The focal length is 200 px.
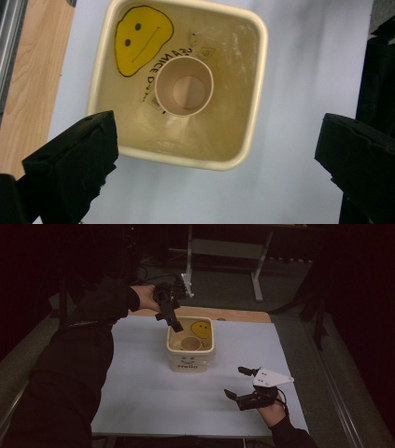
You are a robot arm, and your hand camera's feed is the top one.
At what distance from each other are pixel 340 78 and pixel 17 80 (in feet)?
1.843

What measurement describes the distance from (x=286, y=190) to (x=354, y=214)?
0.129 metres

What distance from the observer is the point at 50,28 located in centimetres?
35.9

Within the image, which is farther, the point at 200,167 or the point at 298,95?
the point at 298,95

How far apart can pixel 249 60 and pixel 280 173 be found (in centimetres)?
21.7

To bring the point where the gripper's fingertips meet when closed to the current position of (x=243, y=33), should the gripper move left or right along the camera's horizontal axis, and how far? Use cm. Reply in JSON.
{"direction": "right", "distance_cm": 3.8}

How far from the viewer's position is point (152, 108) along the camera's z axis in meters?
0.302

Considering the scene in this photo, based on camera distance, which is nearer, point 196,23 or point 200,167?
point 200,167

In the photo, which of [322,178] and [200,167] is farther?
[322,178]

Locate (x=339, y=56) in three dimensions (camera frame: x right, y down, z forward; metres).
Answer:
(0.244, -0.096, 0.345)

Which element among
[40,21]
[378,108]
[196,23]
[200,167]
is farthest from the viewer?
[40,21]

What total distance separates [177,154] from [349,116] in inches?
12.43

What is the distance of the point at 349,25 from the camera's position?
1.137 feet

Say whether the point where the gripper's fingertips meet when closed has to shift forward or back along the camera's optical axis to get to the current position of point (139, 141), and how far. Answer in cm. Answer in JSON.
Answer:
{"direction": "forward", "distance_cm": 10.5}

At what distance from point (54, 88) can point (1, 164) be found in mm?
156

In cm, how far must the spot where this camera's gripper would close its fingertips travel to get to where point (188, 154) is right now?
10.1

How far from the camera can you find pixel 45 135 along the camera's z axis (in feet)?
1.125

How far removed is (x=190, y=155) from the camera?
204 mm

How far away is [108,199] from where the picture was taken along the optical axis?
1.084 ft

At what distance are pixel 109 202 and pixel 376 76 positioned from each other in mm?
496

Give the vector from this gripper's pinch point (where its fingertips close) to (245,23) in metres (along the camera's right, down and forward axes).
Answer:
(0.037, -0.094, 0.084)

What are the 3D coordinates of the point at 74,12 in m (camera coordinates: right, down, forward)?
(-0.211, -0.170, 0.343)

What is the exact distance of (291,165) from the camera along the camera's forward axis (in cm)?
33.6

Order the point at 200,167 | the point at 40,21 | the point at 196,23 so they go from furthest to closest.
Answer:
the point at 40,21, the point at 196,23, the point at 200,167

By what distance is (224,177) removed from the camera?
0.333 m

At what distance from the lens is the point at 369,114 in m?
0.332

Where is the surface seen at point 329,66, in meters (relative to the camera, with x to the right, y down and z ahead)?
(0.226, -0.078, 0.344)
